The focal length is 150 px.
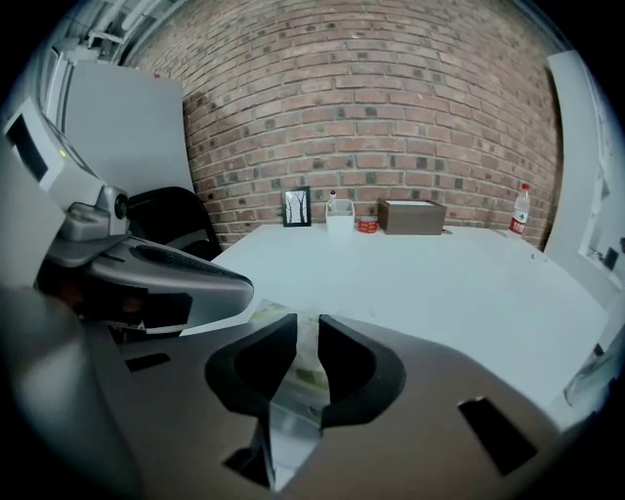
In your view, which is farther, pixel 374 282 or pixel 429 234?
pixel 429 234

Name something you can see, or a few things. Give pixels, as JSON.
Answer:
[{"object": "pale sheet", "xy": [288, 430]}]

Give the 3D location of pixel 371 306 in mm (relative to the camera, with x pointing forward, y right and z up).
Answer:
(214, 95, -97)

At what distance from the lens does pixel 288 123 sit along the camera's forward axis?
0.43m

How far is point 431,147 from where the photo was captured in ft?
1.23

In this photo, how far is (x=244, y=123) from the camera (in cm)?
44.7

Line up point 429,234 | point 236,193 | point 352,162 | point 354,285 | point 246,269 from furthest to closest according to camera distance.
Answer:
1. point 236,193
2. point 352,162
3. point 429,234
4. point 246,269
5. point 354,285

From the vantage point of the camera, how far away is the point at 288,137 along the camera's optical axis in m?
0.46

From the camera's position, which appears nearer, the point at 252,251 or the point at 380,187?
the point at 252,251

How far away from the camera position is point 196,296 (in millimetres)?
64

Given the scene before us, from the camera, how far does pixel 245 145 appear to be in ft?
1.60

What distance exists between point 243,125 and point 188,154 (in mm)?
346

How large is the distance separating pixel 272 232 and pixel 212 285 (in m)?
0.46

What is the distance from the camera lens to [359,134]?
0.41m

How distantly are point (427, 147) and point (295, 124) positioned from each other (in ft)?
1.54

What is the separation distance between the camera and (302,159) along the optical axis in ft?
1.60

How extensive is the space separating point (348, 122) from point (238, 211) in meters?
0.57

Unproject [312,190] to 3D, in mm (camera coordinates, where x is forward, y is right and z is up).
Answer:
(533, 6, 203)
